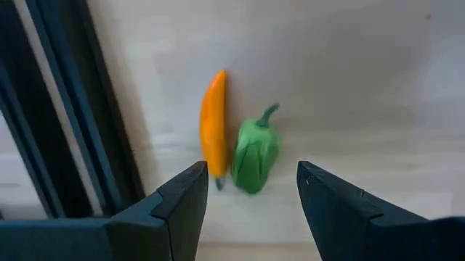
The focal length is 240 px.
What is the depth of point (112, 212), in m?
0.149
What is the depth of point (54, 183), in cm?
15.7
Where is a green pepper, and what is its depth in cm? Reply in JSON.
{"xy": [254, 154], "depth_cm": 11.8}
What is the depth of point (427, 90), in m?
0.104
